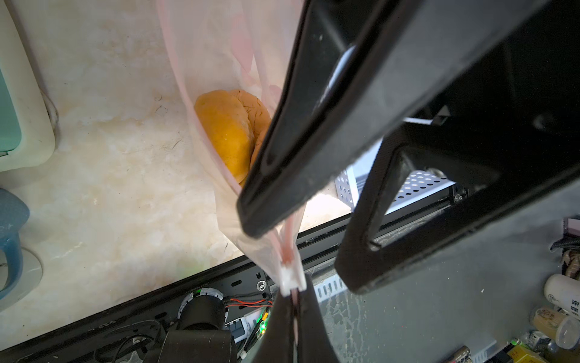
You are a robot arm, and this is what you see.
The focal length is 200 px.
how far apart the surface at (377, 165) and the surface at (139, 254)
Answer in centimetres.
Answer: ~33.5 centimetres
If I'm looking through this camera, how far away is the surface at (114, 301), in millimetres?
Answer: ~282 millimetres
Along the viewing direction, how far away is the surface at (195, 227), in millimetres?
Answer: ~301 millimetres
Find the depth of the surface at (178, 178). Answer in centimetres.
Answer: ~28.7 centimetres
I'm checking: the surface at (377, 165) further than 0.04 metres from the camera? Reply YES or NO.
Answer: YES
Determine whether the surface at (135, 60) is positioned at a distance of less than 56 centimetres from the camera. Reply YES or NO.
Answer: YES
